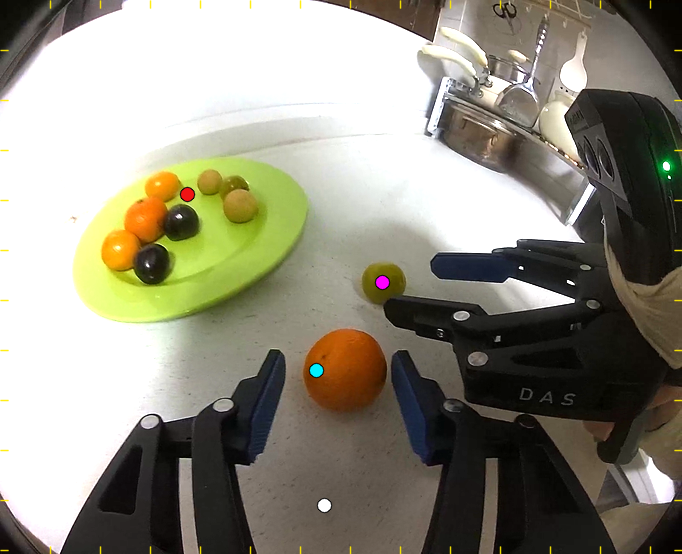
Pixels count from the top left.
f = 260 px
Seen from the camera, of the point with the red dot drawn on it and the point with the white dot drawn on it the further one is the point with the red dot drawn on it.
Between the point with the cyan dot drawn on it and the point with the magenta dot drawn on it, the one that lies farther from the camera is the point with the magenta dot drawn on it.
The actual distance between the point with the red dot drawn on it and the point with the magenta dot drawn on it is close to 21.5 cm.
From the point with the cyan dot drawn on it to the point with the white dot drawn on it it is 7.0 cm.
